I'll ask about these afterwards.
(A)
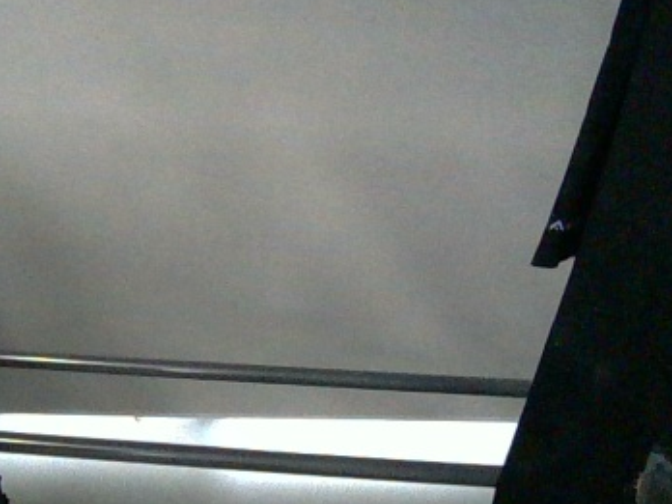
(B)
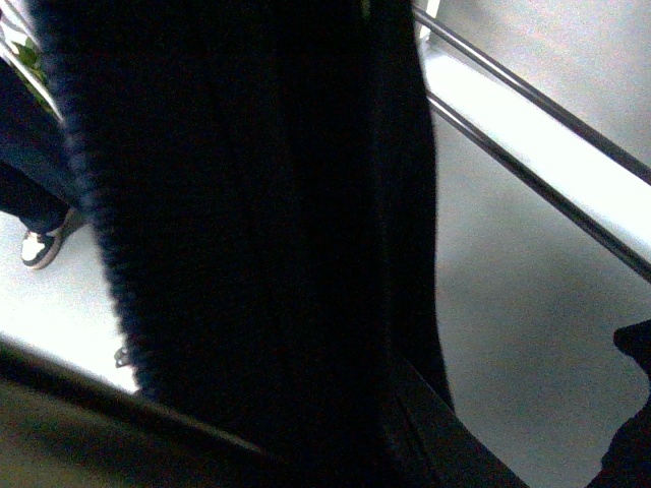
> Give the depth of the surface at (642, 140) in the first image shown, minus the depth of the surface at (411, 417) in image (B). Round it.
23 inches.
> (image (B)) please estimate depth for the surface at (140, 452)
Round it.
About 3 inches.
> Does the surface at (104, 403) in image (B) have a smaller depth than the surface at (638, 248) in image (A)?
Yes.
